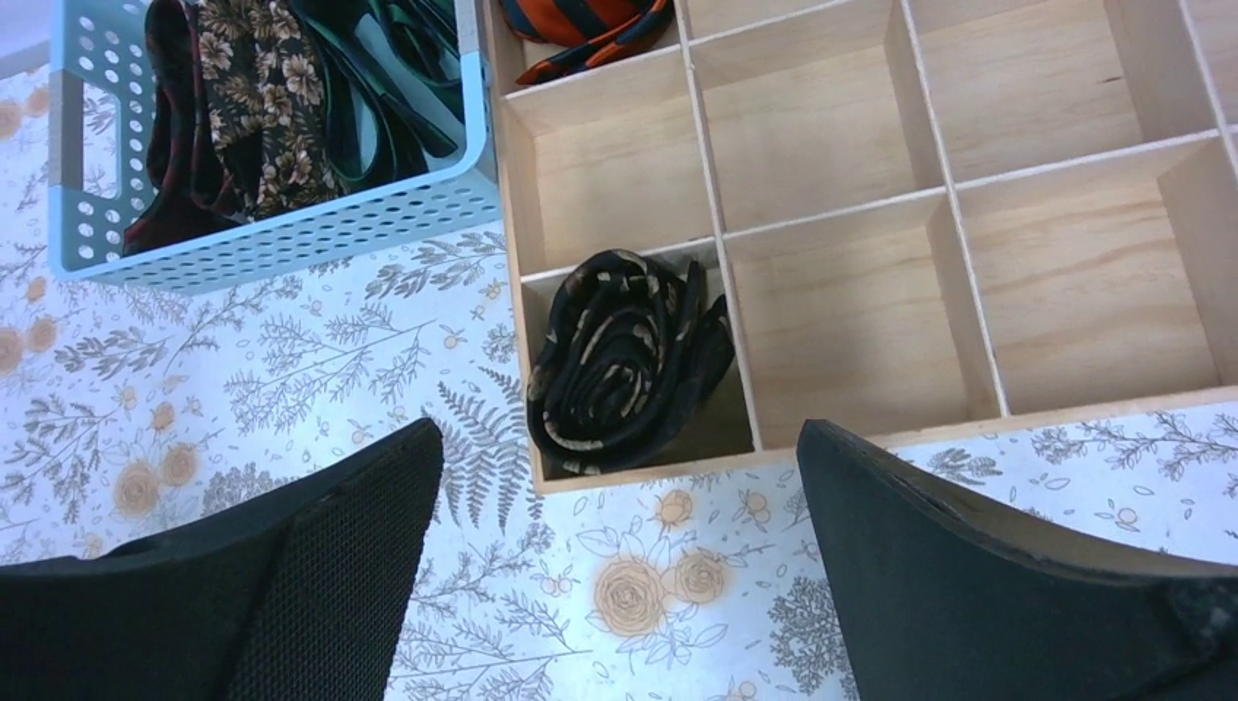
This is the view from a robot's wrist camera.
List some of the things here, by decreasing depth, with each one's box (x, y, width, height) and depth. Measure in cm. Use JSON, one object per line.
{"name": "light blue plastic basket", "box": [48, 0, 453, 294], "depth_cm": 42.0}
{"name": "brown floral necktie", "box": [196, 0, 147, 219], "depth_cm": 38.4}
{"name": "dark red necktie", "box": [123, 0, 115, 256], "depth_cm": 38.1}
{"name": "dark green necktie", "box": [289, 0, 174, 191], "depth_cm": 37.9}
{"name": "wooden compartment box", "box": [483, 0, 755, 492], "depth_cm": 32.3}
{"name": "black rolled necktie", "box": [527, 250, 207, 225], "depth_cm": 30.4}

